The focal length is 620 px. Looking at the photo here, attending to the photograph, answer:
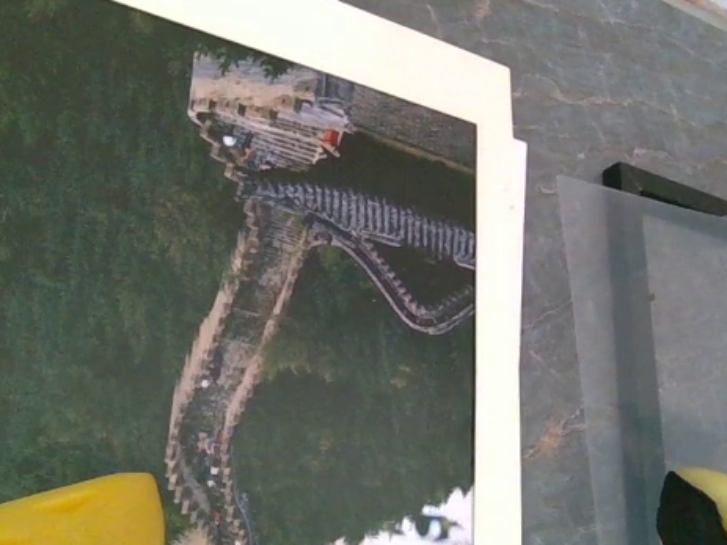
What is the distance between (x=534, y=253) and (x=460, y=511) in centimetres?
14.2

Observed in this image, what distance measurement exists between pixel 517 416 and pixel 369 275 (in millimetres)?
99

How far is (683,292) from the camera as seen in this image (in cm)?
37.4

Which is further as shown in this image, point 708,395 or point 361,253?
point 708,395

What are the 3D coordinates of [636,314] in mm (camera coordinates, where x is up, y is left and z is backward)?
(-25, -160, -351)

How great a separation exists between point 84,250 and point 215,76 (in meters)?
0.10

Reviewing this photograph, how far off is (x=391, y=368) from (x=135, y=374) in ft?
0.35

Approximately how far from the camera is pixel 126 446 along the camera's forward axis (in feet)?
0.74

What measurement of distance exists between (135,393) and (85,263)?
53 millimetres

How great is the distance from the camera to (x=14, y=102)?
24.9 cm

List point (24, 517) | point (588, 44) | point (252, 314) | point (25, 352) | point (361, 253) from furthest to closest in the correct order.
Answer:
point (588, 44), point (361, 253), point (252, 314), point (25, 352), point (24, 517)

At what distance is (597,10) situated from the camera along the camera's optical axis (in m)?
0.43

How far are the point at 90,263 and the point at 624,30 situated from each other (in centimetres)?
39.1

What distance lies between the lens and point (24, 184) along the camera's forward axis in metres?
0.24

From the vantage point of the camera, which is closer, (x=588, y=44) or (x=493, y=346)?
(x=493, y=346)

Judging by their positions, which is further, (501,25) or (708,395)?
(501,25)

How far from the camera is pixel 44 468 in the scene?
21.5 cm

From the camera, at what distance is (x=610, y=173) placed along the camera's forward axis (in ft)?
1.22

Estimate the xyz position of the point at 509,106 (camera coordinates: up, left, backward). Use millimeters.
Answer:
(98, -87, -361)

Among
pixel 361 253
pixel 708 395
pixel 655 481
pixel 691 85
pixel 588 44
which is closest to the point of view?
pixel 361 253

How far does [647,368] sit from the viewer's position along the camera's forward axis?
1.122 ft

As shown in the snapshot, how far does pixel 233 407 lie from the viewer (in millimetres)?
245

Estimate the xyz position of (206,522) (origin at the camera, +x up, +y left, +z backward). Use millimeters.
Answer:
(-92, 57, -229)
